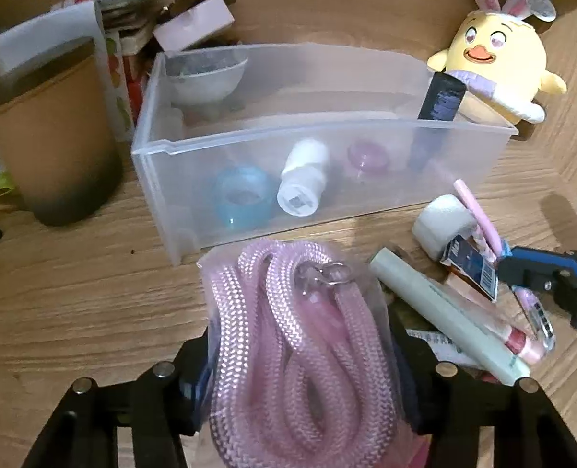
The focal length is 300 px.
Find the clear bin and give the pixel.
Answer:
(320, 139)

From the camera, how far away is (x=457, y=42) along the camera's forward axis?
0.298 metres

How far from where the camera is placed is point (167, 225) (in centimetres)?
13.8

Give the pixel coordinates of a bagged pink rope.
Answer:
(300, 350)

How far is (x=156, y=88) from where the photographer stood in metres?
0.145

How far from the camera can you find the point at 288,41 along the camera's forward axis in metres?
0.311

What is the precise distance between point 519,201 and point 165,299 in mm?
316

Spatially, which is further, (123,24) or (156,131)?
(123,24)

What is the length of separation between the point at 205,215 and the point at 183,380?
0.089 meters

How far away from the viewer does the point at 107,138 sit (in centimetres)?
17.1

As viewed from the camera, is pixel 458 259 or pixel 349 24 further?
pixel 349 24

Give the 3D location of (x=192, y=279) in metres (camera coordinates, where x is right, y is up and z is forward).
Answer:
(-0.054, -0.025, 0.156)

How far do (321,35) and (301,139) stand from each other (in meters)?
0.284

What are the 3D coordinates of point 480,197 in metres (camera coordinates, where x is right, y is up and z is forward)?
(0.173, 0.034, 0.225)

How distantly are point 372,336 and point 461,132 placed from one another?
0.464 ft

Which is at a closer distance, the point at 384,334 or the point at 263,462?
the point at 263,462

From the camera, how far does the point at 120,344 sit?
127 mm

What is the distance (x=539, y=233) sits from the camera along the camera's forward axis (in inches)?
7.95

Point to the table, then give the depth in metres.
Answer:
(65, 288), 0.143 metres

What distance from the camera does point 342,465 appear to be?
62mm
